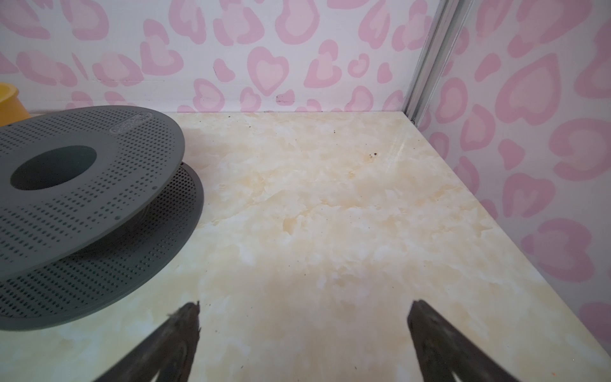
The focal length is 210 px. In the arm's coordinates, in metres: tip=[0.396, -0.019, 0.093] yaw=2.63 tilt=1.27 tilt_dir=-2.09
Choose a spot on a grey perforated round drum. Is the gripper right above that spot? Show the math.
Grey perforated round drum: pixel (60, 191)
Going straight down, the gripper lands at: (298, 358)
Error right in the image ≈ -0.180 m
Error up in the image ≈ 0.084 m
Image right, in the arm's axes = (cos(yaw), sin(yaw)) = (cos(2.63), sin(2.63)) = (-0.872, 0.490)
Image up, in the arm's axes = (-sin(yaw), cos(yaw)) = (-0.490, -0.872)
Move = error right × image right + error up × image up = -0.180 × (-0.872, 0.490) + 0.084 × (-0.490, -0.872) = (0.116, -0.161) m
Target = tip + move = (0.396, -0.019) + (0.116, -0.161) = (0.512, -0.180) m
Length of the move = √(0.116² + (-0.161)²) = 0.198 m
Lined up (within 0.02 m)? 0.198 ≥ 0.02, so no
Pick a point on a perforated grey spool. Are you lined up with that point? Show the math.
Perforated grey spool: pixel (81, 283)
Going straight down, the gripper lands at: (298, 358)
Error right in the image ≈ -0.183 m
Error up in the image ≈ 0.048 m
Image right, in the arm's axes = (cos(yaw), sin(yaw)) = (cos(2.63), sin(2.63)) = (-0.872, 0.490)
Image up, in the arm's axes = (-sin(yaw), cos(yaw)) = (-0.490, -0.872)
Move = error right × image right + error up × image up = -0.183 × (-0.872, 0.490) + 0.048 × (-0.490, -0.872) = (0.136, -0.132) m
Target = tip + move = (0.396, -0.019) + (0.136, -0.132) = (0.532, -0.151) m
Length of the move = √(0.136² + (-0.132)²) = 0.190 m
Lined up (within 0.02 m)? 0.190 ≥ 0.02, so no
